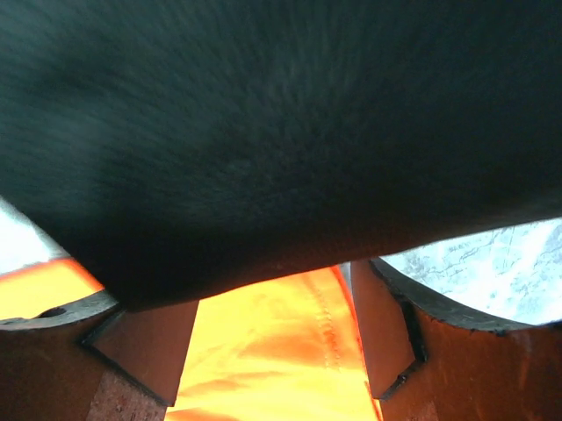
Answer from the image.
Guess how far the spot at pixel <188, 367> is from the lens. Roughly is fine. 20 cm.
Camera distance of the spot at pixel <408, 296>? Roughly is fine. 9 cm.
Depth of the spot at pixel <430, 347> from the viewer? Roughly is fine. 6 cm.
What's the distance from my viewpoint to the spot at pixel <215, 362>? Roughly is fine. 20 cm.
